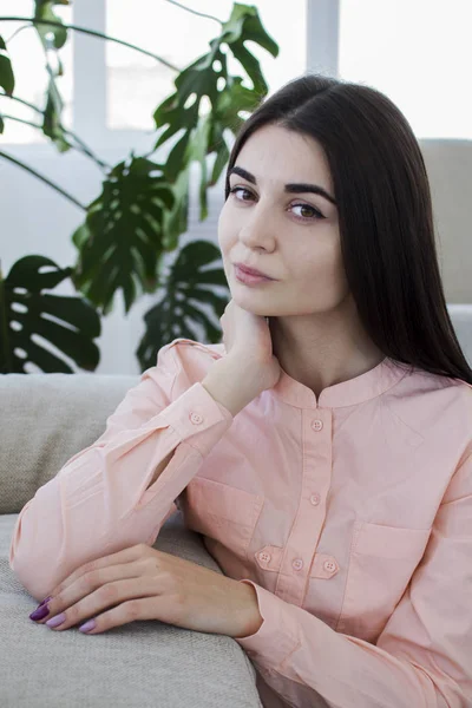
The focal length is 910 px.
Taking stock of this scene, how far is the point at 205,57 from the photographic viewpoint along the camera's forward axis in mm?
2232

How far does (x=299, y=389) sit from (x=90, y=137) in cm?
232

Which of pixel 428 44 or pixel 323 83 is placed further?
pixel 428 44

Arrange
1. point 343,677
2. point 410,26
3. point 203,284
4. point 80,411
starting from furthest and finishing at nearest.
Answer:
1. point 410,26
2. point 203,284
3. point 80,411
4. point 343,677

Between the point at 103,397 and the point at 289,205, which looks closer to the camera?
the point at 289,205

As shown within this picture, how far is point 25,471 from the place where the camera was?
1.50m

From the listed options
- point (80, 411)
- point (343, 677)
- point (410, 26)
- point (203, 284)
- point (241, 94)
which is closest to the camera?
point (343, 677)

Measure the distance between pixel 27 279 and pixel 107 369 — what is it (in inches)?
41.5

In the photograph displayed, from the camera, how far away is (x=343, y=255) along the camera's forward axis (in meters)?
1.05

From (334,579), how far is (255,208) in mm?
459

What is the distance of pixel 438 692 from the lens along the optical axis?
1.01 meters

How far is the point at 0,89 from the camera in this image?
2.10m

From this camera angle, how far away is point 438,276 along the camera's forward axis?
3.66 feet

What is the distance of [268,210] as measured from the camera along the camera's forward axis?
1.06 m

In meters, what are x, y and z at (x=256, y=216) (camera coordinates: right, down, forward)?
(0.02, -0.16, 1.06)

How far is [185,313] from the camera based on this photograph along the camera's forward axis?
263 cm

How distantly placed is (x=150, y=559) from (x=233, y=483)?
0.21 metres

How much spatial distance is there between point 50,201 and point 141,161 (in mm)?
985

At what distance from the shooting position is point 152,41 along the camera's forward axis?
10.7 ft

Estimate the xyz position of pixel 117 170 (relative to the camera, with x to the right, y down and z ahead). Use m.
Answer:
(-0.30, -0.46, 2.27)

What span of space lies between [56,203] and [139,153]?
0.35 metres

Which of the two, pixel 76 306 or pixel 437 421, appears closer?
pixel 437 421

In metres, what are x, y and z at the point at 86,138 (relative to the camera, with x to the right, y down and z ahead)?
(-0.54, -0.77, 3.26)
